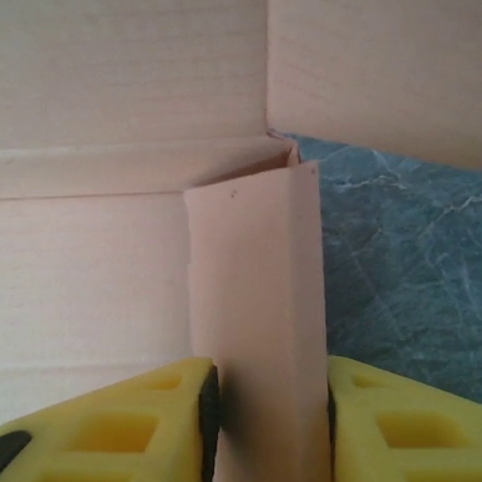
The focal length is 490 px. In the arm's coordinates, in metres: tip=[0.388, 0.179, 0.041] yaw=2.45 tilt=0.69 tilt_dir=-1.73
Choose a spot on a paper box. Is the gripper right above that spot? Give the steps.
Paper box: pixel (86, 212)
Going straight down, the gripper lands at: (266, 378)
Offset right in the picture ~ -0.051 m
Offset up in the picture ~ 0.035 m
Picture right, in the arm's axes = (cos(yaw), sin(yaw)) = (cos(2.45), sin(2.45)) = (-0.770, 0.638)
Picture up, in the arm's axes = (-sin(yaw), cos(yaw)) = (-0.638, -0.770)
Move = offset right * picture right + offset up * picture up = -0.051 * (-0.770, 0.638) + 0.035 * (-0.638, -0.770) = (0.017, -0.059) m
Target = tip + move = (0.388, 0.179) + (0.017, -0.059) = (0.405, 0.120) m
Length of the move = sqrt(0.017**2 + (-0.059)**2) = 0.061 m
Lined up (within 0.02 m)? 0.061 >= 0.02, so no
